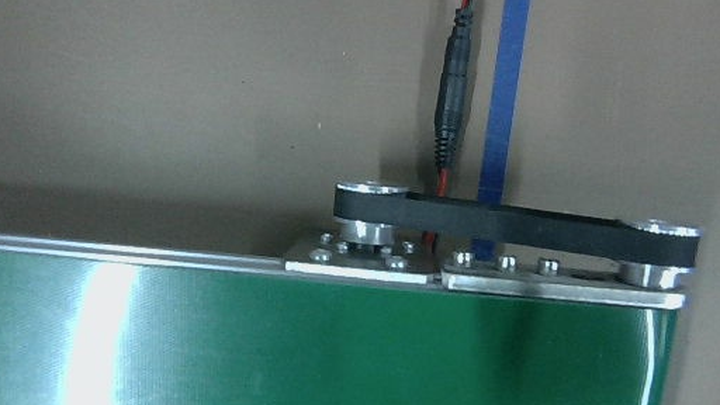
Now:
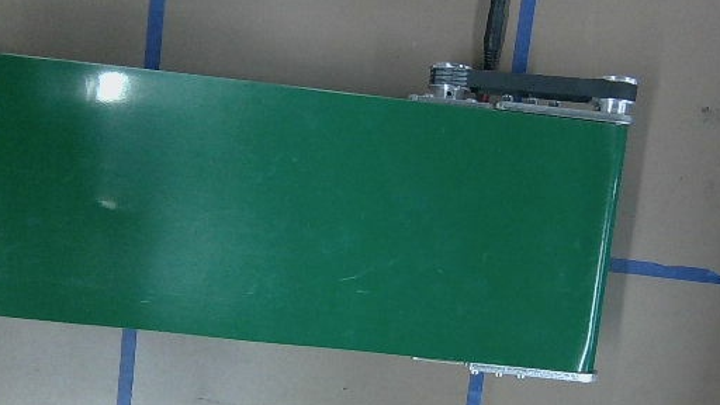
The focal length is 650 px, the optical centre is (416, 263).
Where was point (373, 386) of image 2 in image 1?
out of view
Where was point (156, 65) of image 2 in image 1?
out of view
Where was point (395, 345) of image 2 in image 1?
out of view
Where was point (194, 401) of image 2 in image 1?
out of view
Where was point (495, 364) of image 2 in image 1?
out of view
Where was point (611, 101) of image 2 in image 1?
[649, 269]
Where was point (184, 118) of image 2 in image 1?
out of view
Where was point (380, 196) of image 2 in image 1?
out of view
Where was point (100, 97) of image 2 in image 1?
out of view
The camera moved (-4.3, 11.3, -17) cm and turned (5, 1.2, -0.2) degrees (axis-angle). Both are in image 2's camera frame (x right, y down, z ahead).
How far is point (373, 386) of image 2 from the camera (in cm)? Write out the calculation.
Same point in image 1: out of view, so can't triangulate
Depth ≈ 46.1 cm
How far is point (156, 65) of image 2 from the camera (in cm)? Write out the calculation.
Same point in image 1: out of view, so can't triangulate
Depth ≈ 42.5 cm
